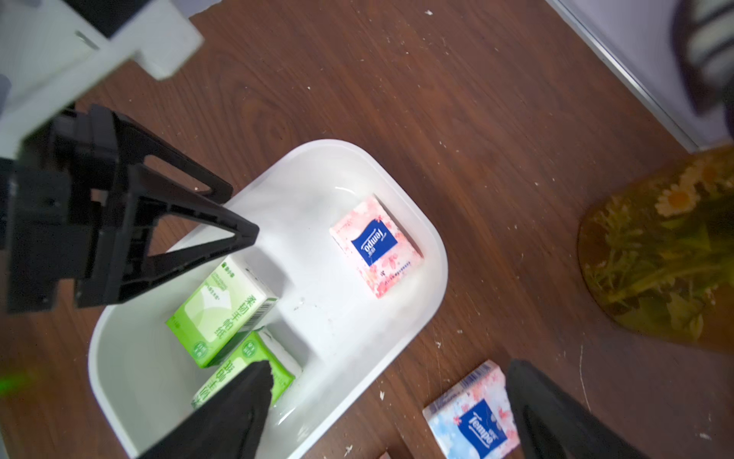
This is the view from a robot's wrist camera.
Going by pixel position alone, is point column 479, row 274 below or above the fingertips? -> above
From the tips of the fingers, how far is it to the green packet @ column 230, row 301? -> 7.1 in
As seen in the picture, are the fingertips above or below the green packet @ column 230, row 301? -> below
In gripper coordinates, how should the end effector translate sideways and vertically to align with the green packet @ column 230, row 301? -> left 5.1 in / down 2.4 in
